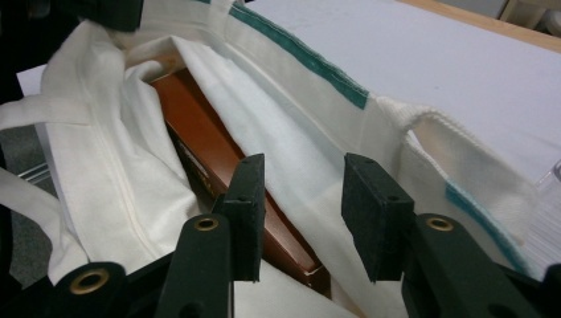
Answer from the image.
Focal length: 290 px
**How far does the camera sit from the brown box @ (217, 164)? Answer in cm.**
17.5 cm

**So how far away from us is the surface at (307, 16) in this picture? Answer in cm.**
42.0 cm

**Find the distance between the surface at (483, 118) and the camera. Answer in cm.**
25.9 cm

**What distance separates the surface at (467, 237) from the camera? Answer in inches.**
2.5 in

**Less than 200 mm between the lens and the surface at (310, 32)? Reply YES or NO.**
NO

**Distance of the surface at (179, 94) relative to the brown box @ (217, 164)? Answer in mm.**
76 mm

